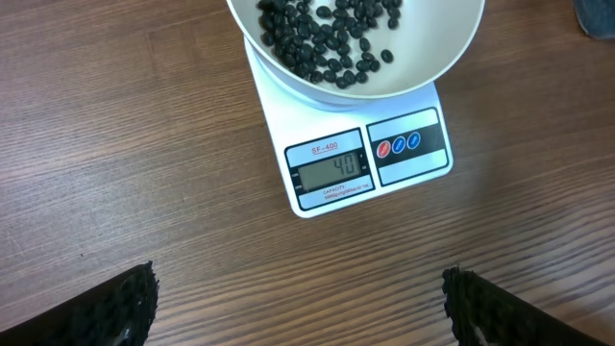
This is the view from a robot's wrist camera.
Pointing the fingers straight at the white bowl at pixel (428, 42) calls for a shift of 90mm to the right and 58mm up.
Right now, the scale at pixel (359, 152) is 184mm from the gripper tips.
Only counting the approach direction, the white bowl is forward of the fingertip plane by 181mm.
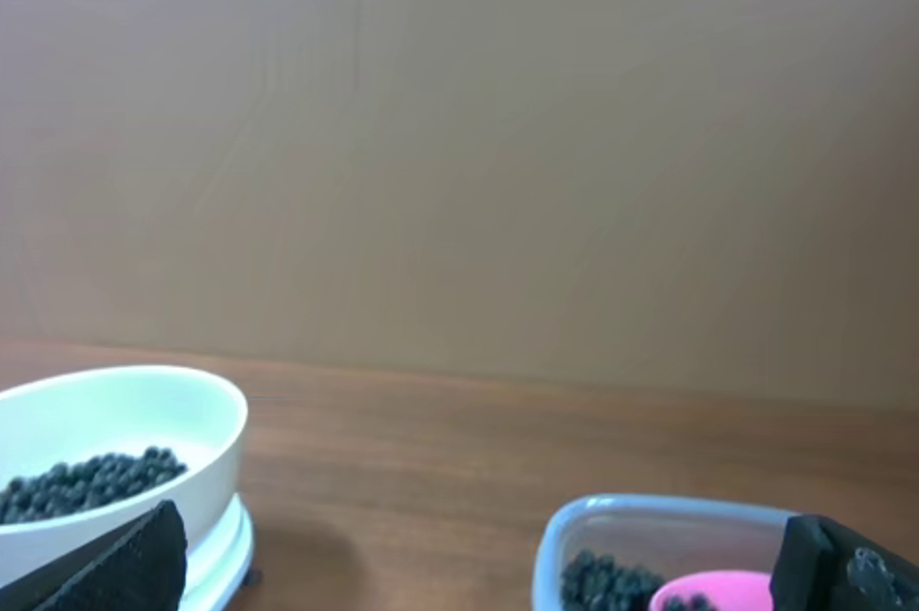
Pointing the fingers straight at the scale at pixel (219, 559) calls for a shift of 153mm to the left and 199mm down.
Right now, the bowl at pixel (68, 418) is 403mm from the gripper tips.
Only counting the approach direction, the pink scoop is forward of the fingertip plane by 163mm.
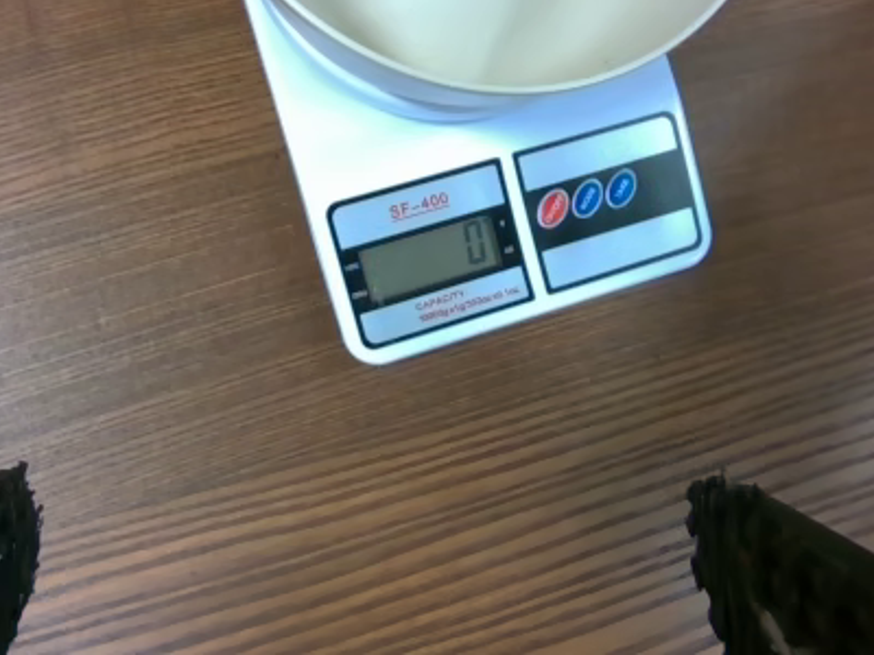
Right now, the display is 173mm from the gripper tips.
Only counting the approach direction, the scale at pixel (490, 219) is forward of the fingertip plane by 175mm.
